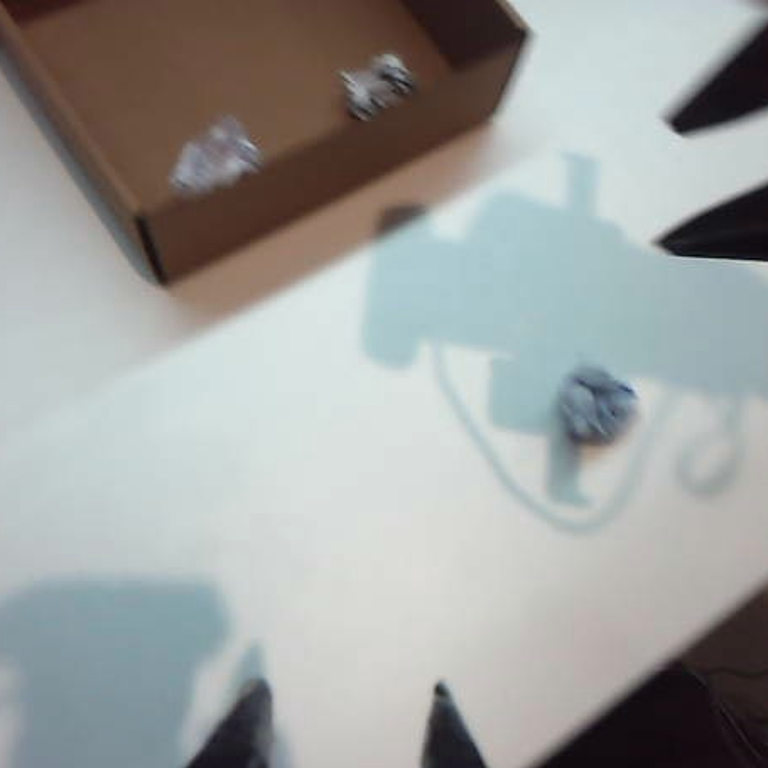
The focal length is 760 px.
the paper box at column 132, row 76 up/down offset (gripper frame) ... up by 36mm
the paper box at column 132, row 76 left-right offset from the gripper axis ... left by 145mm
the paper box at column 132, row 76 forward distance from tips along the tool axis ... 361mm
